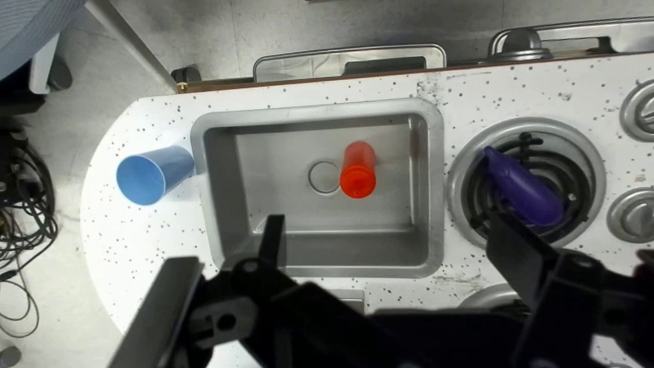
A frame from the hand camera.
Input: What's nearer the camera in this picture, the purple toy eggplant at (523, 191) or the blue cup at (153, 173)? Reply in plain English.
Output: The purple toy eggplant is in front.
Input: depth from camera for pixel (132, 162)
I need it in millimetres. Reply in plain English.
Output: Somewhere near 337 millimetres.
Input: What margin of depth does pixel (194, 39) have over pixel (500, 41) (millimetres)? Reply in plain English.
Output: By about 513 millimetres.
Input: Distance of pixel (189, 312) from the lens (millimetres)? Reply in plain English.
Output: It's roughly 93 millimetres from the lens.
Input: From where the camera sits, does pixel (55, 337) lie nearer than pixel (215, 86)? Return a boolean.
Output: false
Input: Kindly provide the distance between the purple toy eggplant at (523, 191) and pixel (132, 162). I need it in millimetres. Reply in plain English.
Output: It comes to 332 millimetres.
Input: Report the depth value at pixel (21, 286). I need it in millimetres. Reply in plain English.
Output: Roughly 1252 millimetres.
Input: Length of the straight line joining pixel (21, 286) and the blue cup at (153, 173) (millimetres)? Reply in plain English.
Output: Roughly 1305 millimetres.
